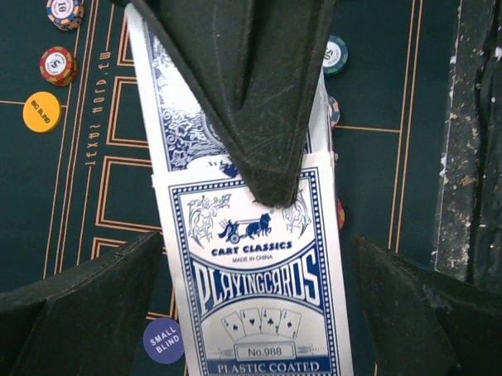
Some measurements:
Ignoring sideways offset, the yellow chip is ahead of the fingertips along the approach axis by 235 mm.
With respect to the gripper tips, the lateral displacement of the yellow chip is 252 mm to the left.
